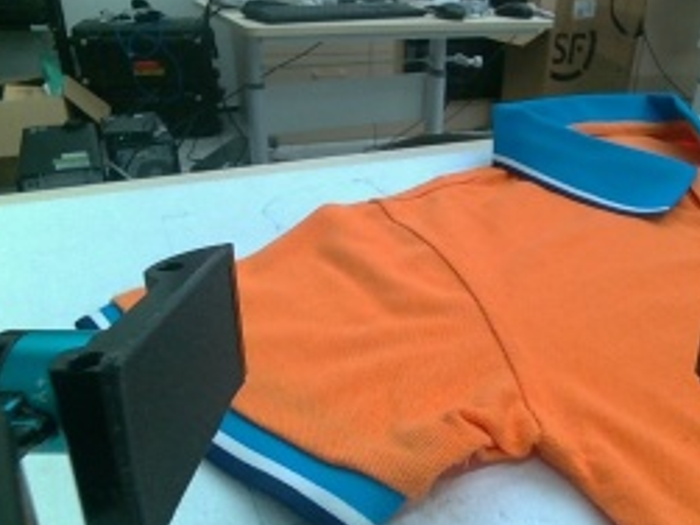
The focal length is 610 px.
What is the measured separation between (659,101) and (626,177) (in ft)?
0.45

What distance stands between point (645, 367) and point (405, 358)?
88 millimetres

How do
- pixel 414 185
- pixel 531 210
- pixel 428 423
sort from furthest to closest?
pixel 414 185
pixel 531 210
pixel 428 423

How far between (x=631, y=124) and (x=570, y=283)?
225 mm

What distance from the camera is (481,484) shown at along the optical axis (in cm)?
16.6

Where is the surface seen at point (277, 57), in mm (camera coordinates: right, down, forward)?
(-244, -709, 2146)

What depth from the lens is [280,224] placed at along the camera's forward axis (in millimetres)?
322

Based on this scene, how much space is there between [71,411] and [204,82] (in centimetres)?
276.5

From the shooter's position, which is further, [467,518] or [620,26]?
[620,26]

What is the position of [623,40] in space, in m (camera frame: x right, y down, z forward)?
(1.178, -0.958, 2.501)

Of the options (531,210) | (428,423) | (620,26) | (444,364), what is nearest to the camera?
(428,423)

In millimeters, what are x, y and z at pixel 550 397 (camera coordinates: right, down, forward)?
(67, 45, 195)

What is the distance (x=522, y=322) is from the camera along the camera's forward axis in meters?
0.24

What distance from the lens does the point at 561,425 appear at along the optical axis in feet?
0.59

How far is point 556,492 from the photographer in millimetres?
162

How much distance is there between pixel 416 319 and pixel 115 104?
8.632 feet

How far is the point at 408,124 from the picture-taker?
2.00 metres

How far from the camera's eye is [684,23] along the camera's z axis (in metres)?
2.35

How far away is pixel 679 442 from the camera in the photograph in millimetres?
176

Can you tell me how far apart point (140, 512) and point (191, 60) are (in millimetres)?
2755

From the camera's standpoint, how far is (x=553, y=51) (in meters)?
2.42

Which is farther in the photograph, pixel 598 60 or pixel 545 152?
pixel 598 60

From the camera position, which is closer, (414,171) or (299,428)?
(299,428)
